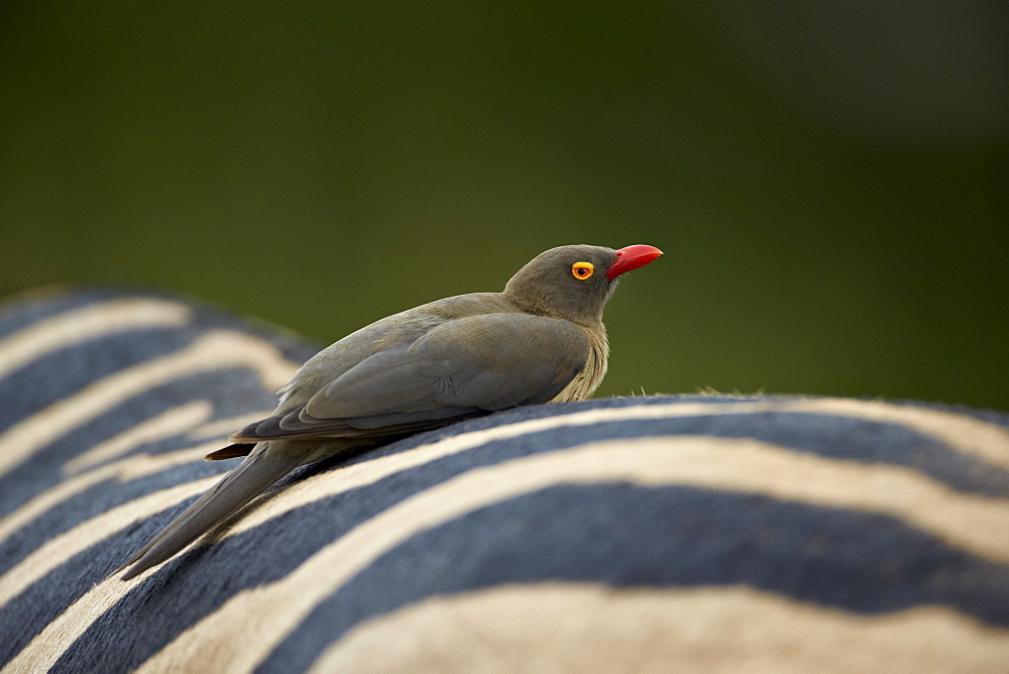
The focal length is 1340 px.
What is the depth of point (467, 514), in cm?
32.6
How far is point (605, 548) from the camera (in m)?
0.311
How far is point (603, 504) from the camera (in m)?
0.318
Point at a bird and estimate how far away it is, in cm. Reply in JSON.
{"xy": [423, 377], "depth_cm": 38.6}
